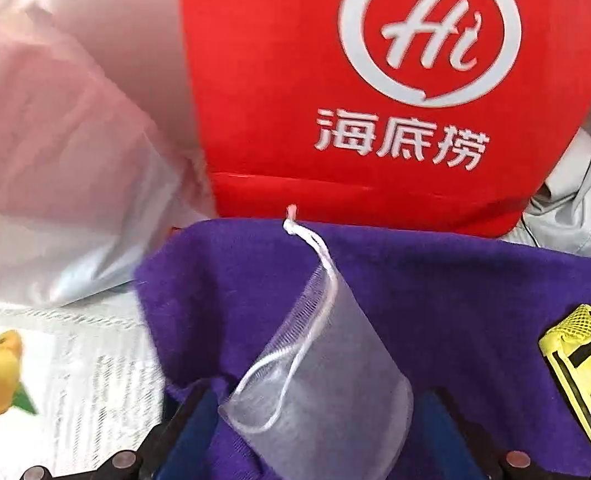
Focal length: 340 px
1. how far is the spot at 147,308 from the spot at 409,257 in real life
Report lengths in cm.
16 cm.
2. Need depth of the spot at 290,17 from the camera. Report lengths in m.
0.13 m.
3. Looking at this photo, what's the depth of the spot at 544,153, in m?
0.17 m.
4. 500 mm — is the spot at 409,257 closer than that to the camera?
Yes.
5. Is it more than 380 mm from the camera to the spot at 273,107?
No.
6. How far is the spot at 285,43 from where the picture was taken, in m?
0.14 m.
